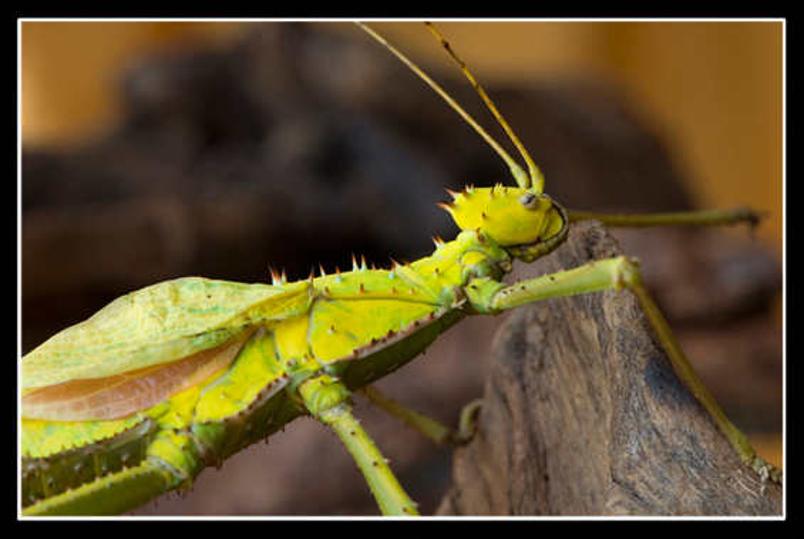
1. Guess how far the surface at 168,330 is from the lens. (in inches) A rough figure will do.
Around 5 inches.
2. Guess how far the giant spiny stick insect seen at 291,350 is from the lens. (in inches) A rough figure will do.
Around 5 inches.
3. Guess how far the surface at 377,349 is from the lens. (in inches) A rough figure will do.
Around 5 inches.
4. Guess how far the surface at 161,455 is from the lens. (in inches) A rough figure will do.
Around 4 inches.
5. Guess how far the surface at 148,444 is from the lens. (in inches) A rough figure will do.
Around 4 inches.
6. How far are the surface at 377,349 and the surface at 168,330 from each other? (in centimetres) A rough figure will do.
Somewhere around 3 centimetres.
